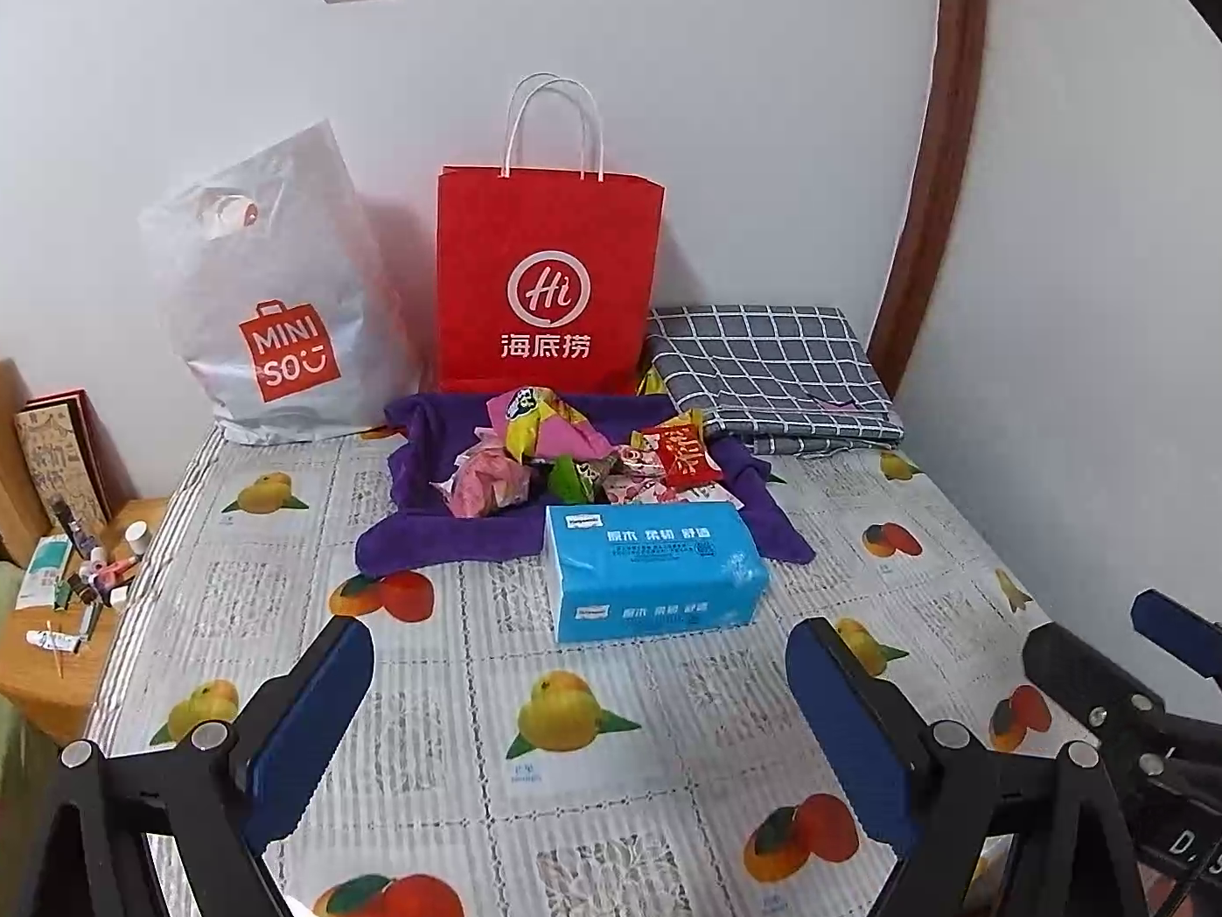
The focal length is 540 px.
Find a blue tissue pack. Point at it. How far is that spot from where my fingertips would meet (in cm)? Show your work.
Where the fingertips would meet: pixel (577, 612), depth: about 13.1 cm
Blue tissue pack: pixel (624, 570), depth: about 35.5 cm
Forward = object depth - fingertip depth = 35.5 - 13.1 = 22.4 cm
Right of the fingertips: about 3.2 cm
Down from the fingertips: about 3.1 cm
Distance = sqrt(forward^2 + right^2 + down^2) = sqrt(22.4^2 + 3.2^2 + 3.1^2) = 22.8 cm
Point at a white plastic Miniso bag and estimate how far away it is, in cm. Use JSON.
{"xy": [280, 309], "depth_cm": 43.4}
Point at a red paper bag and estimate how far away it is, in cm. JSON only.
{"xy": [547, 258], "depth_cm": 50.3}
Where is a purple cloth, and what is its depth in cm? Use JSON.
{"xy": [421, 535], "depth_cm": 40.3}
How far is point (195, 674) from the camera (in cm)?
29.3
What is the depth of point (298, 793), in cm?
6.9
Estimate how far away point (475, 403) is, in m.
0.570
